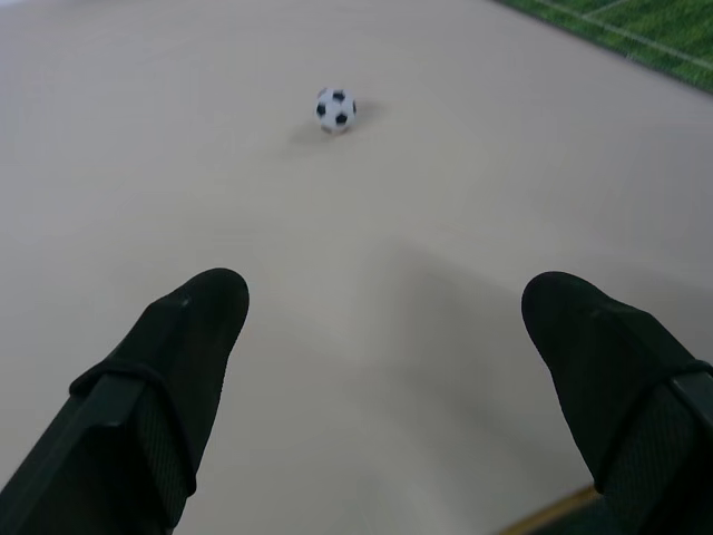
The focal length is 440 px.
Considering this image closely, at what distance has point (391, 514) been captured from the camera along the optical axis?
3.78 inches

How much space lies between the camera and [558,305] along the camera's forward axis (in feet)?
0.288

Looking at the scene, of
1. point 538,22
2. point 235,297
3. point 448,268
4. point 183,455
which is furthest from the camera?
point 538,22

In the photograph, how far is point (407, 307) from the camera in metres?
0.152

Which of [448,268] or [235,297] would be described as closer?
[235,297]

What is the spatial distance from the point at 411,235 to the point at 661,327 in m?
0.115

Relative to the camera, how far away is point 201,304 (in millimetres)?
80

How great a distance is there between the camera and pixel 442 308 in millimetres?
147

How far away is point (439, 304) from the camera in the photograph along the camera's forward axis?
0.488 feet

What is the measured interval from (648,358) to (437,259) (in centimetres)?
10.4

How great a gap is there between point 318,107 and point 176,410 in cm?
22.2

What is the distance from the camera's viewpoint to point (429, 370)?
12.5cm

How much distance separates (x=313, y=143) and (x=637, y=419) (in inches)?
8.27

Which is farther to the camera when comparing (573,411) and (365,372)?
(365,372)

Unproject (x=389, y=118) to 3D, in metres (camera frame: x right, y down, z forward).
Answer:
(0.018, -0.083, 0.241)

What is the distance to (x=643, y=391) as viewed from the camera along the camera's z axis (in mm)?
64

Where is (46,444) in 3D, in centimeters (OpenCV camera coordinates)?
(-4.0, 2.3, 5.7)

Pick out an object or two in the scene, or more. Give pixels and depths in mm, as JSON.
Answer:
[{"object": "soccer ball", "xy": [334, 110], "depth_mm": 249}]
